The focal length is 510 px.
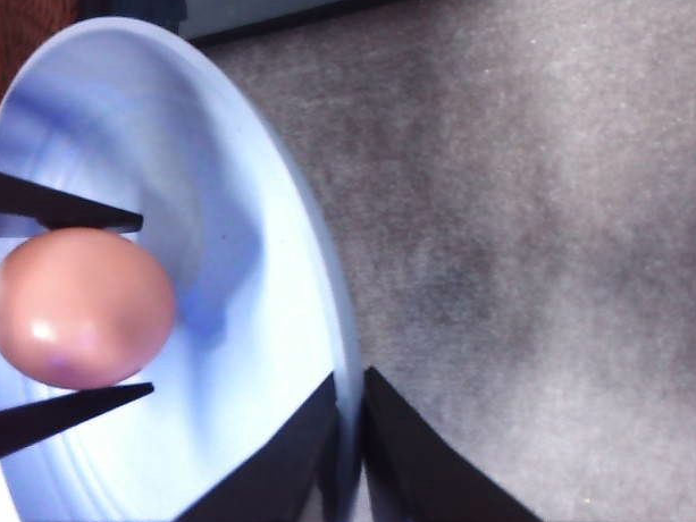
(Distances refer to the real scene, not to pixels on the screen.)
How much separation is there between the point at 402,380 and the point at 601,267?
75 millimetres

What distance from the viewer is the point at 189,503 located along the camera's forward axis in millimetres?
163

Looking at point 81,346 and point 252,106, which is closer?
point 252,106

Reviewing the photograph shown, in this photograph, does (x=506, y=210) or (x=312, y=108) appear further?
(x=312, y=108)

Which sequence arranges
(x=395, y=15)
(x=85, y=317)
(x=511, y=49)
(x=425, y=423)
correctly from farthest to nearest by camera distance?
1. (x=395, y=15)
2. (x=511, y=49)
3. (x=85, y=317)
4. (x=425, y=423)

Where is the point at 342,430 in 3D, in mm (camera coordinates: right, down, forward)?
(-1, 32, 96)

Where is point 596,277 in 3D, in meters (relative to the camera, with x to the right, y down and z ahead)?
(0.070, 0.005, 0.144)

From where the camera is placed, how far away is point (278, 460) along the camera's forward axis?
0.264 feet

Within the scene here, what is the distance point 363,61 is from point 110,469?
0.174 metres

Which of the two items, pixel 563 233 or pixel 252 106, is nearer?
pixel 252 106

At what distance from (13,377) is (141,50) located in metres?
0.147

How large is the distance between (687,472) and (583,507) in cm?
3.0

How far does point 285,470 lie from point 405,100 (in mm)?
136

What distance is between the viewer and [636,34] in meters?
0.137

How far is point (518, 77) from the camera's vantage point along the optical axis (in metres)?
0.156

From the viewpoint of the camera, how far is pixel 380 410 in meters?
0.099

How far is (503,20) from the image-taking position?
15.8cm

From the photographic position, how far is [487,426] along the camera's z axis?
0.162 metres

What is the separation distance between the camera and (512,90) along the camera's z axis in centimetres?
15.7

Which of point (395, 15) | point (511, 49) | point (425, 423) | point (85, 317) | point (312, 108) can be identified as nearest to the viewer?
point (425, 423)

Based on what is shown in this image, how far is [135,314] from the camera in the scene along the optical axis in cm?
13.8

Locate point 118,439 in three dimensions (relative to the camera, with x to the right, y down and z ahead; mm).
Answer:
(-83, 65, 188)

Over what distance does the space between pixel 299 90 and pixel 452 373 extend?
125 mm
